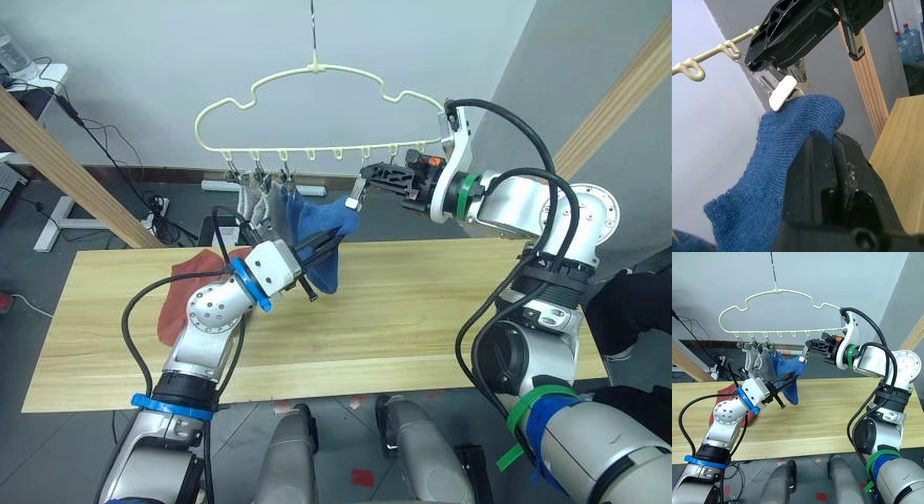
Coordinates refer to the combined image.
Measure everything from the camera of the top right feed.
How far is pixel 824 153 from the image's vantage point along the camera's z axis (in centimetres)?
7.3

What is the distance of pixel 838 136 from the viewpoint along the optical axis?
0.293 ft

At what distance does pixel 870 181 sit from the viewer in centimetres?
6.5

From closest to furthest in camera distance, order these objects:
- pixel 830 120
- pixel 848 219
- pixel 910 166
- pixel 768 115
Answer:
pixel 848 219 < pixel 830 120 < pixel 768 115 < pixel 910 166

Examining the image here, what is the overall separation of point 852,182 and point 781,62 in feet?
0.34

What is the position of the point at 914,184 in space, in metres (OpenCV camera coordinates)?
(0.193, 0.097, 0.331)

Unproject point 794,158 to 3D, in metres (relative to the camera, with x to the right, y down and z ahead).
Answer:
(-0.001, 0.012, 0.075)

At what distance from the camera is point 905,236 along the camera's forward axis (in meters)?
0.06

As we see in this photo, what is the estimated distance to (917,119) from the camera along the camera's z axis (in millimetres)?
434

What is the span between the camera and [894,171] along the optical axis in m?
0.38

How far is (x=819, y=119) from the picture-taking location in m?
0.11

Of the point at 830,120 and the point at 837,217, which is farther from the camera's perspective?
the point at 830,120

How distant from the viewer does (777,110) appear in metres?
0.14

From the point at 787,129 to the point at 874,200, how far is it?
0.07 metres

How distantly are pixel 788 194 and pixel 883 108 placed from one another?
49.3 cm

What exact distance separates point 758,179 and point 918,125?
405 mm

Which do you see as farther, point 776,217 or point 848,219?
point 776,217
